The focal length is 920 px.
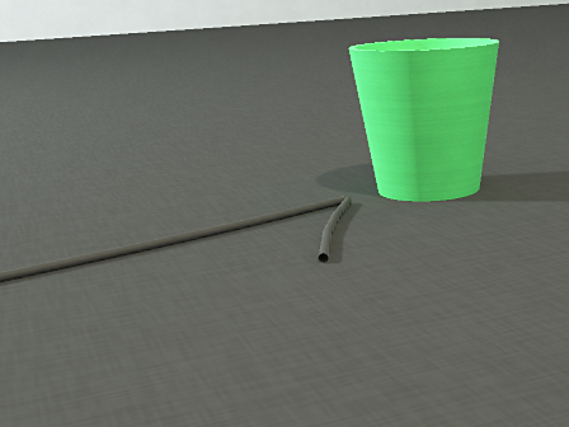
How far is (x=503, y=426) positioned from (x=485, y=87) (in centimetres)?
27.2

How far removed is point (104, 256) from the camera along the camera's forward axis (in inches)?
16.67

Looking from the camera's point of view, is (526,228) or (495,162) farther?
(495,162)

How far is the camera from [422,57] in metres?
0.458

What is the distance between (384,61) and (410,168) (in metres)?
0.058

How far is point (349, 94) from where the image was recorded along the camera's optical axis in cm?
96.3

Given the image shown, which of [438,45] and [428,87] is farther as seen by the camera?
[438,45]

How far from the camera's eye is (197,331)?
1.078ft

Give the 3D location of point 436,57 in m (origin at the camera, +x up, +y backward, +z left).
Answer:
(0.078, -0.458, -0.076)

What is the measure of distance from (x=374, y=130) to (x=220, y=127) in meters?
0.321

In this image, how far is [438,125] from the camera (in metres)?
0.471

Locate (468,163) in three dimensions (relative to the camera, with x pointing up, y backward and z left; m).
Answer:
(0.027, -0.485, -0.098)

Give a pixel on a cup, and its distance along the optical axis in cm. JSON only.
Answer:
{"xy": [426, 113], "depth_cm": 46.9}

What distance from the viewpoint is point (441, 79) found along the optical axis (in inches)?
18.20

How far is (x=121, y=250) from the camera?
0.427 metres

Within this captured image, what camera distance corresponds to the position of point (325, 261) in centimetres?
39.6

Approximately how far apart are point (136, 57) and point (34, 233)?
122.9 centimetres

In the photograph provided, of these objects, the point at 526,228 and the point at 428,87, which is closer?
the point at 526,228
